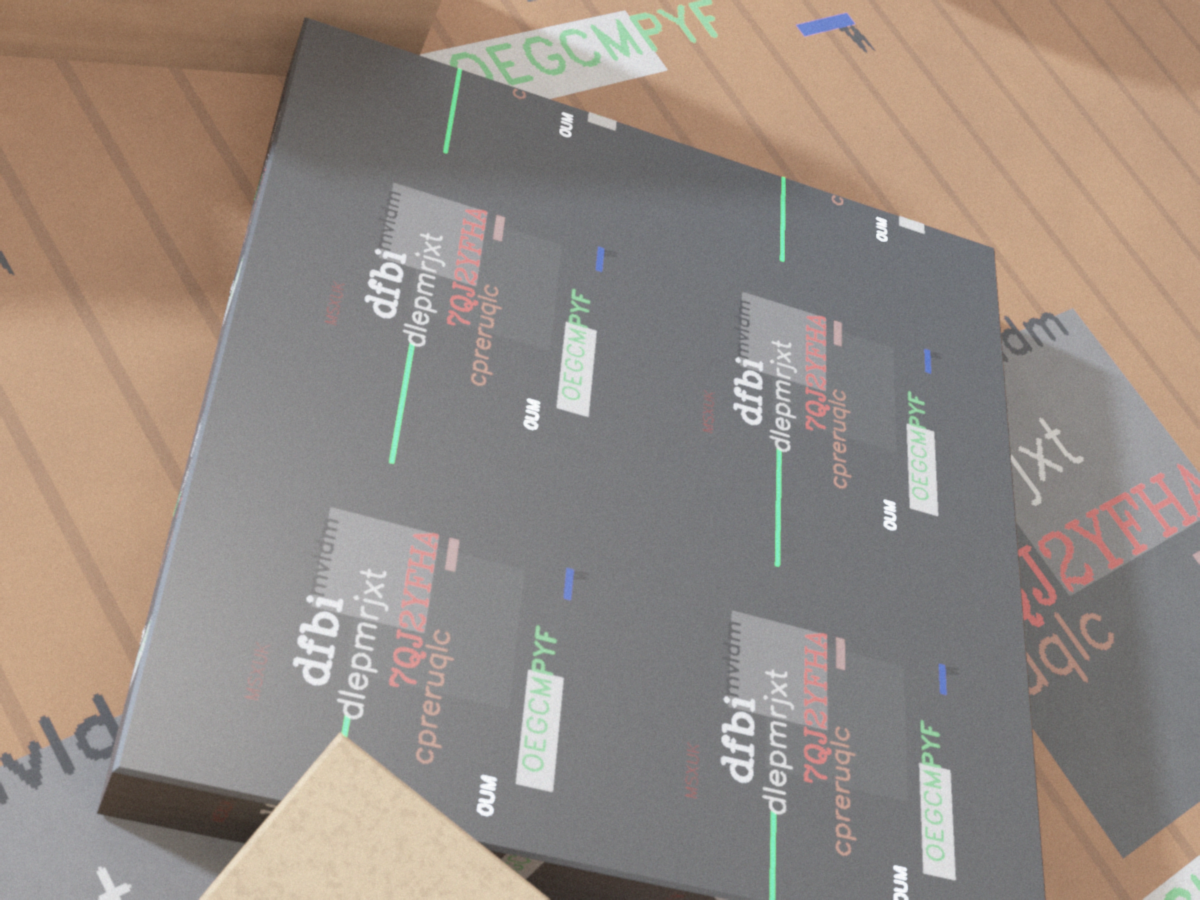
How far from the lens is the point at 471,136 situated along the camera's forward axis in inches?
14.06

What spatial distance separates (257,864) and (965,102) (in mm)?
320

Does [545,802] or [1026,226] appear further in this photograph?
[1026,226]

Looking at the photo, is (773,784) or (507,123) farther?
(507,123)

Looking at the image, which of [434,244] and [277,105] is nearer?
[434,244]

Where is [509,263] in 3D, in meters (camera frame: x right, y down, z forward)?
(-0.019, -0.039, 0.343)

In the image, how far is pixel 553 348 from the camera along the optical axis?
33.6cm

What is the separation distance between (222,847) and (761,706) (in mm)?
100

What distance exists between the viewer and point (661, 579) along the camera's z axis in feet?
1.038

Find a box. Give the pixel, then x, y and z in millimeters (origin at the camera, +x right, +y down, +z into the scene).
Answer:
(595,511), at (-1, 12, 319)

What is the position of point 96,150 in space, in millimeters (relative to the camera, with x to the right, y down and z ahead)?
(-105, -63, 346)

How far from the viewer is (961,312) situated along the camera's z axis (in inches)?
15.19

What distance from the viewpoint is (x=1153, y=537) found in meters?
0.402

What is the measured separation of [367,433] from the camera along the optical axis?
309 millimetres

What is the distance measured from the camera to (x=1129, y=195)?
46.9 cm

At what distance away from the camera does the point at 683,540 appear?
0.323 meters

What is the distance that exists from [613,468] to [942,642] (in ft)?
0.247

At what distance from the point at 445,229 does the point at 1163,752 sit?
19.5 cm
